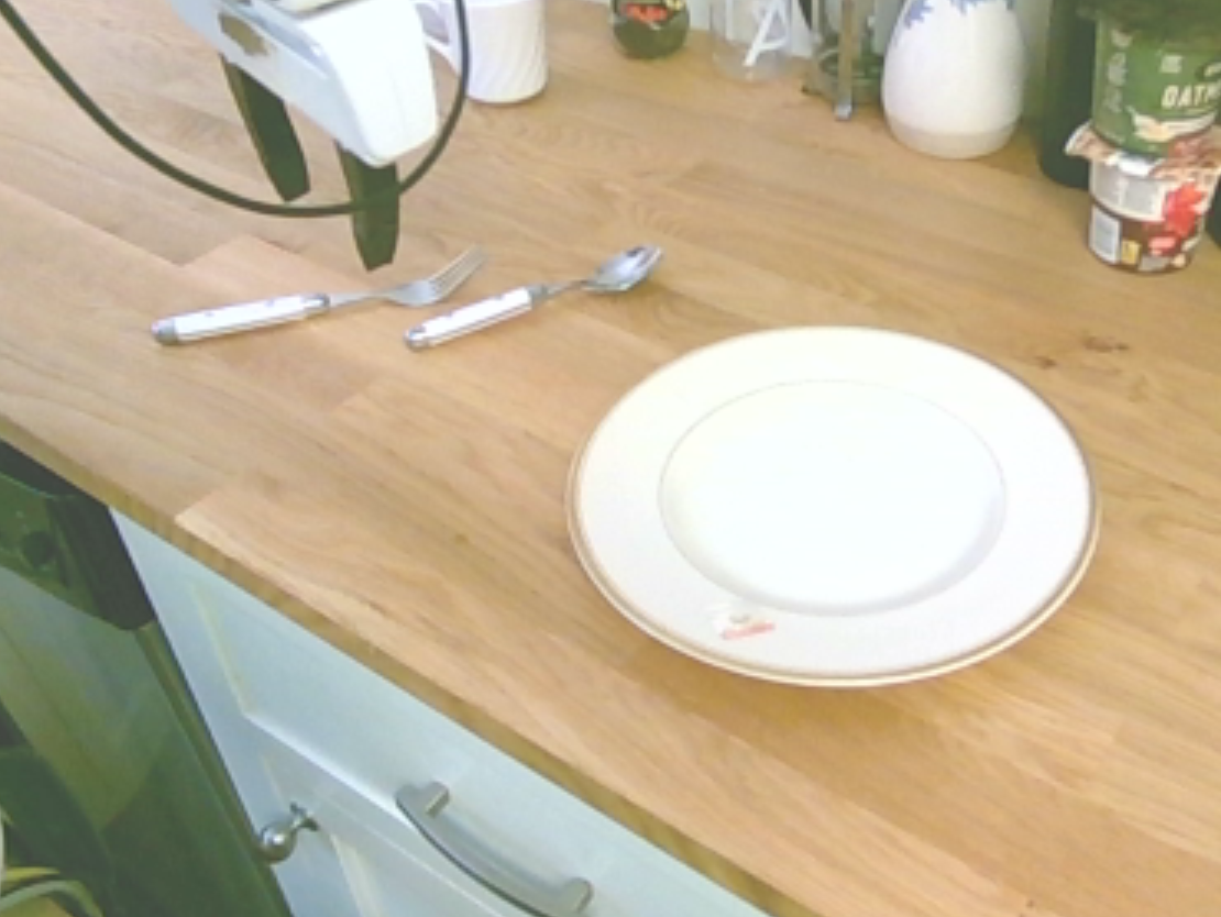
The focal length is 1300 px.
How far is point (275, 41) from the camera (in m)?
0.613
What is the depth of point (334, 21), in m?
0.560
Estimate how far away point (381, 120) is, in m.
0.590
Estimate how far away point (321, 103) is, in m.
0.610
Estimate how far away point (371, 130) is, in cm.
58.9
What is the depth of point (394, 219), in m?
0.687
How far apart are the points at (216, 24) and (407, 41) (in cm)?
14.1
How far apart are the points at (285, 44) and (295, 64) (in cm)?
1.0
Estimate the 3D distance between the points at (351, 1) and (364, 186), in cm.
11.3
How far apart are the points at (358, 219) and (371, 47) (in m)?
0.123
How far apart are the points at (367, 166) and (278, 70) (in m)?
0.060
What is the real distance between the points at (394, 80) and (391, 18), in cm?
2.7
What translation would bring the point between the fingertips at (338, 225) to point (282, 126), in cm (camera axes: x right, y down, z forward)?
-2.7, -5.3, -1.2
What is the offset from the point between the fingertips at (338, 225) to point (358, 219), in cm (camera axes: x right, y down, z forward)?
2.9, 0.4, -5.7
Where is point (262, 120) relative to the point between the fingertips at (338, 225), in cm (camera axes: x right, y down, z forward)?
-3.3, -5.4, -2.3
